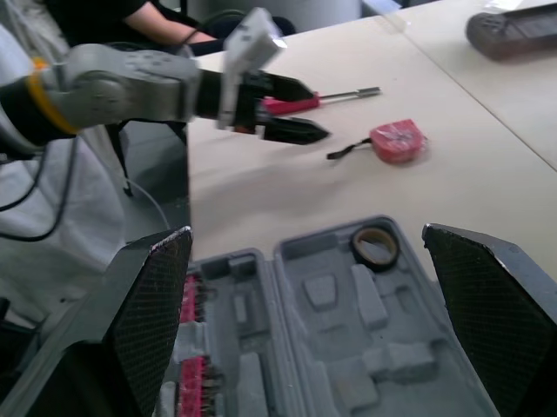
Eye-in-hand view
The scene depth at the spot at x=301, y=354 is 26 cm.
The spot at x=385, y=91 is at a depth of 49 cm.
The z-distance from the camera to the spot at x=132, y=101 is 31 cm.
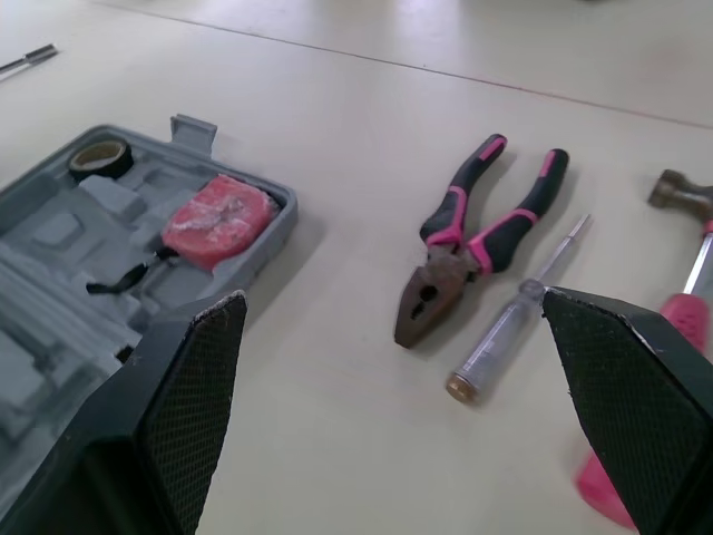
The scene depth at the spot at x=574, y=100 is 30 cm.
The spot at x=323, y=239 is at a depth of 25 cm.
The z-distance from the camera to the spot at x=464, y=438 is 17 cm.
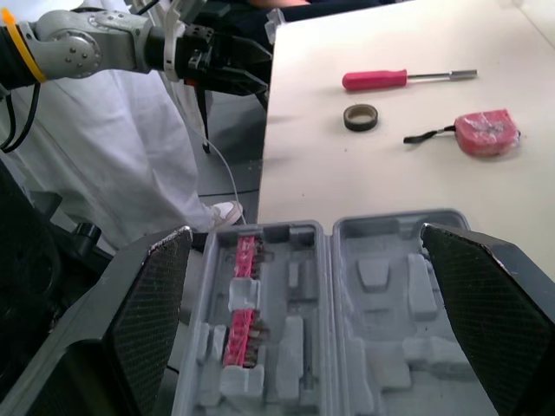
The scene depth at the spot at x=528, y=146 is 36 cm.
The spot at x=321, y=146 is at a depth of 43 cm.
The z-distance from the camera to the spot at x=445, y=243 is 9 cm.
